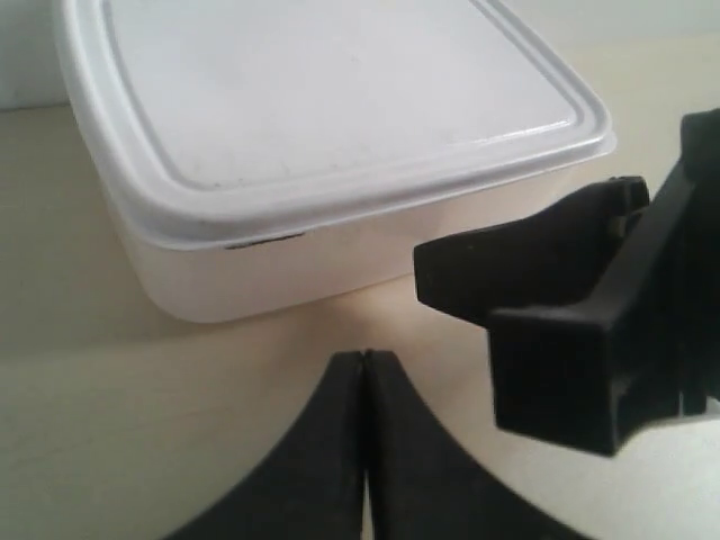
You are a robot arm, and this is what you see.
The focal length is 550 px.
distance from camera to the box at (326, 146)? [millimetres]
Estimated at 173 mm.
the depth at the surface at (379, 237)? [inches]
I'd say 7.2 in.
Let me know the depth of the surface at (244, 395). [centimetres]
Looks like 18.3 cm.
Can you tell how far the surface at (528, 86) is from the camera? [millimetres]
I'd say 224 mm.
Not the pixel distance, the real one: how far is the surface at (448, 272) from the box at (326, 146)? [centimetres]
Straight line: 5.4 cm.
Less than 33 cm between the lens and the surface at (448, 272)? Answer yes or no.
Yes.
